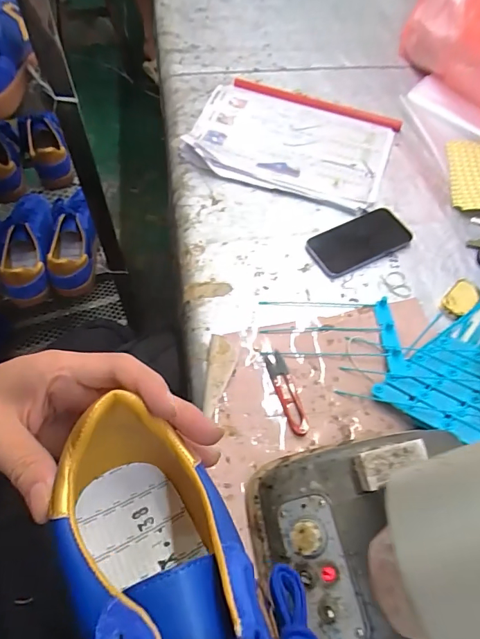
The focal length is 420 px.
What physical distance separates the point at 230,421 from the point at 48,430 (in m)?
0.234

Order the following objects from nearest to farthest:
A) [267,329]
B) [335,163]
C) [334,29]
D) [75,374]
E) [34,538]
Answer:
[75,374], [34,538], [267,329], [335,163], [334,29]

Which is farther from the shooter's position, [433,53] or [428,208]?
[433,53]

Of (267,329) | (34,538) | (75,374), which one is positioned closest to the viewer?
(75,374)

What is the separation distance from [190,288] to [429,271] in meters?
0.336

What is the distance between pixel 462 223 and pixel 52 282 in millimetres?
674

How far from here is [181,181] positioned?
65.2cm

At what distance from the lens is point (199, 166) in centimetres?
66.9

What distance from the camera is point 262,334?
20.48 inches

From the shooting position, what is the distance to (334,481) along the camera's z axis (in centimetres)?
38.1

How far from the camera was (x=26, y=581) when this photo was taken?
0.375 meters

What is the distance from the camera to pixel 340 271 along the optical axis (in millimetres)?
578

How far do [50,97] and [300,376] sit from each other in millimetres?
448

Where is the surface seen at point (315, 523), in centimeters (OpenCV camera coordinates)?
(6.3, 17.0, 35.5)

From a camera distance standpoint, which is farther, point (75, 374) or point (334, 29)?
point (334, 29)

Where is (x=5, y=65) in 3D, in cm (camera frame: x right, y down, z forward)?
(-24.6, -26.7, 44.0)

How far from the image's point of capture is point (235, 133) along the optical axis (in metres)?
0.704

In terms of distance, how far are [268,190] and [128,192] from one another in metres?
1.191

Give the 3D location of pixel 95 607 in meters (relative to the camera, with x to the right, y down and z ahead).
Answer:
(-0.053, 0.106, 0.156)

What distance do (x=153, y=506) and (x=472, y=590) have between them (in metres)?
0.185

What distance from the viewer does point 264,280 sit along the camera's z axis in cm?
56.5

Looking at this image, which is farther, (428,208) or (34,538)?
(428,208)

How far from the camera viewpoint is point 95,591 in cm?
16.1
